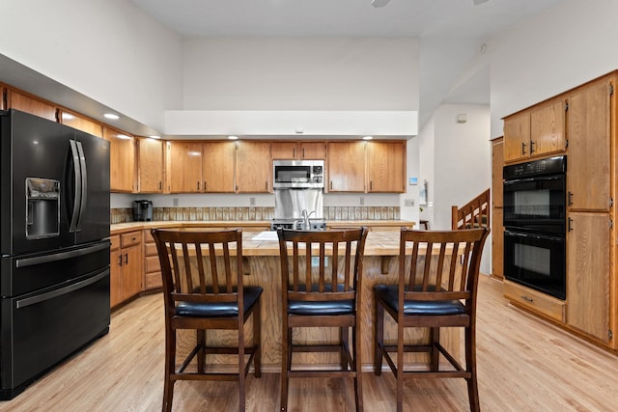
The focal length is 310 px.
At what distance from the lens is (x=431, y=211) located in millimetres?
7438

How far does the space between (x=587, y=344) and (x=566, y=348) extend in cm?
24

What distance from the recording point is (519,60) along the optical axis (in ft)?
12.6

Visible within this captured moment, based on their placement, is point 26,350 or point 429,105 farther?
point 429,105

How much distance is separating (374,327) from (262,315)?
0.78m

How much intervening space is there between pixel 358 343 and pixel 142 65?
4024 mm

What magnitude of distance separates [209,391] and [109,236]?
1.87 m

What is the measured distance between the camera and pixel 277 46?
476 centimetres

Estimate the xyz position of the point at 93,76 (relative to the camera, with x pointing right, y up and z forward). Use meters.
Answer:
(-2.06, 1.23, 2.96)

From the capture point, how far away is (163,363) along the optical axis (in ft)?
7.70

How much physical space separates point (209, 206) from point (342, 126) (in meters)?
2.44

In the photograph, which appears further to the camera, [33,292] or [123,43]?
[123,43]

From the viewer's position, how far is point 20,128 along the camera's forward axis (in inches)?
77.5

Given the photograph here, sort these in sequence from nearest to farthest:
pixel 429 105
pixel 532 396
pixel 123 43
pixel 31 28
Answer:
pixel 532 396 < pixel 31 28 < pixel 123 43 < pixel 429 105

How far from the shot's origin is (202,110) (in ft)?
15.4

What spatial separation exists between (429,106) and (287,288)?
6361mm

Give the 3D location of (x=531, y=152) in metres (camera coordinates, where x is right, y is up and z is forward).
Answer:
(2.32, 0.55, 3.24)

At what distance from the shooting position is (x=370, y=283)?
2.17m

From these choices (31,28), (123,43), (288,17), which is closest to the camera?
(31,28)

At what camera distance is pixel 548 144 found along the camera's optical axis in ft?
9.87

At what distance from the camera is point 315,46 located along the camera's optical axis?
187 inches

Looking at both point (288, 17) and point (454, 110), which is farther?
point (454, 110)

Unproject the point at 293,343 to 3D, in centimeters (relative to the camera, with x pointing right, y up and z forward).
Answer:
(-11, -96, 218)
